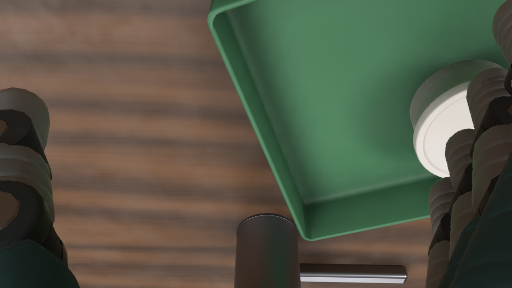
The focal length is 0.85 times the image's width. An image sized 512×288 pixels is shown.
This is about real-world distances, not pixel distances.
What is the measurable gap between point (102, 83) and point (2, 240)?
29.2 cm

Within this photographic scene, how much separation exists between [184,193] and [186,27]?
181mm

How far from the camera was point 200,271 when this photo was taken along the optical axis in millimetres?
532

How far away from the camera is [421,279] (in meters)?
0.537

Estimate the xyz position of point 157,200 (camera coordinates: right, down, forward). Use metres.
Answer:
(-0.101, 0.058, 0.452)

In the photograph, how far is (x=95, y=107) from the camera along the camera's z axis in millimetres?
378

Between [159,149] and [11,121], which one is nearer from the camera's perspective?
[11,121]

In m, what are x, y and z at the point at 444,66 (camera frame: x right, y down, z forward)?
(0.148, -0.061, 0.344)

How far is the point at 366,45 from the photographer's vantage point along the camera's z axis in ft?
1.093

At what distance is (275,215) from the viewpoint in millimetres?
461

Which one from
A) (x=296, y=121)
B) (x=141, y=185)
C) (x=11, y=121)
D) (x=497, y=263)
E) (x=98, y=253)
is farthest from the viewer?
(x=98, y=253)

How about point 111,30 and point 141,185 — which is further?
point 141,185

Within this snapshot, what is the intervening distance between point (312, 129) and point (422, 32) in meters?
0.118

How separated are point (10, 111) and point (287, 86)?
0.253m

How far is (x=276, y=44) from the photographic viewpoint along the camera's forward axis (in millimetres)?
334

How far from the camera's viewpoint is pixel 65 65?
13.86 inches

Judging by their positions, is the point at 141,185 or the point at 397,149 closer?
the point at 397,149

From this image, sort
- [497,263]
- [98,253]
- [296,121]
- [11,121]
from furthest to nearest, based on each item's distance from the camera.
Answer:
[98,253] > [296,121] > [11,121] > [497,263]

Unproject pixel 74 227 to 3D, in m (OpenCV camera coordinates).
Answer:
(-0.199, 0.092, 0.482)

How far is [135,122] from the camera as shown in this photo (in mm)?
388

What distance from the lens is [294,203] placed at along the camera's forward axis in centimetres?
39.6

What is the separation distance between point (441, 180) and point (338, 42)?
0.628ft

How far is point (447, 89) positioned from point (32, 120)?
0.285 m
